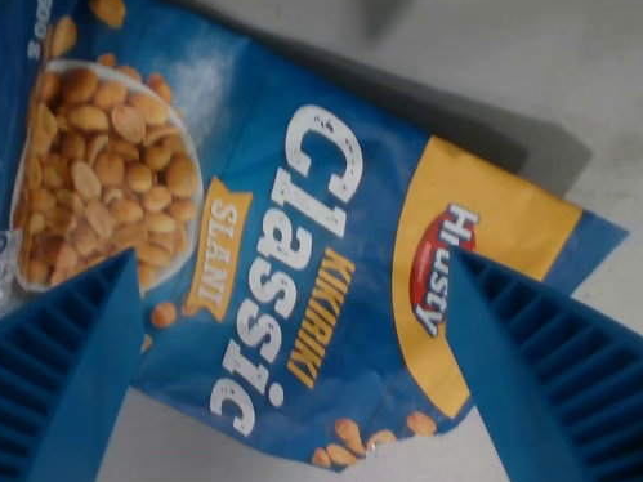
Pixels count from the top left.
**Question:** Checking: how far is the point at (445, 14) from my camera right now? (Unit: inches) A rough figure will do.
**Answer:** 10 in

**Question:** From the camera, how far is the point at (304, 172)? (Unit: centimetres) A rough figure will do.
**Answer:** 26 cm

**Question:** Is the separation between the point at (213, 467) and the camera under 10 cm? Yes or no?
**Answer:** No

